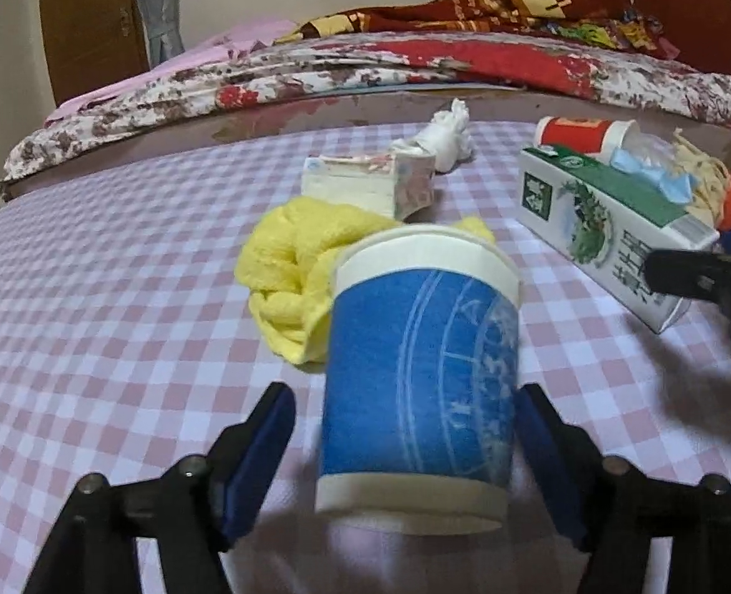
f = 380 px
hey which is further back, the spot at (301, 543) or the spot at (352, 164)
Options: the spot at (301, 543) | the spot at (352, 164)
the spot at (352, 164)
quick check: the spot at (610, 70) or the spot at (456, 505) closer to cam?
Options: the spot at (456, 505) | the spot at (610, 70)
the spot at (456, 505)
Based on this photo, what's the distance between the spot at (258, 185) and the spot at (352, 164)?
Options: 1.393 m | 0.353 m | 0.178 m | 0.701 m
0.178 m
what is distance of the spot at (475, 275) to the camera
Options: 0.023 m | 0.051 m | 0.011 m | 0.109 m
0.109 m
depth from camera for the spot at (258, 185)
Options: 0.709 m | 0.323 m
0.323 m
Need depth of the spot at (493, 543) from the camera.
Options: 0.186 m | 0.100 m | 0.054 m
0.100 m
